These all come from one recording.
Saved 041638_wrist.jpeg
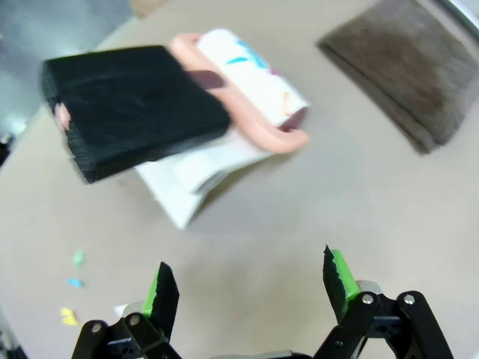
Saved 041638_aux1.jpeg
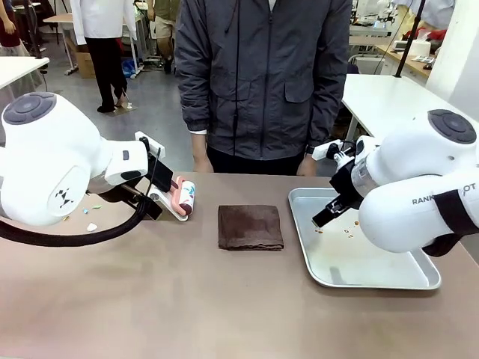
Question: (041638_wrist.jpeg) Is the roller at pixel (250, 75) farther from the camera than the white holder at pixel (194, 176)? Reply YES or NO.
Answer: YES

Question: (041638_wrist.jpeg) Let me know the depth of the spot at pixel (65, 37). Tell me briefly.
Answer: 39.1in.

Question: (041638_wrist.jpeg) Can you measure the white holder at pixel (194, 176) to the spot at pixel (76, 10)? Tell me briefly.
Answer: About 58.0in, straight-line.

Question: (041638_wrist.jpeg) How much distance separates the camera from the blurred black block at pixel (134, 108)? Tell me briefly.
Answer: The blurred black block at pixel (134, 108) sits about 4.7in away.

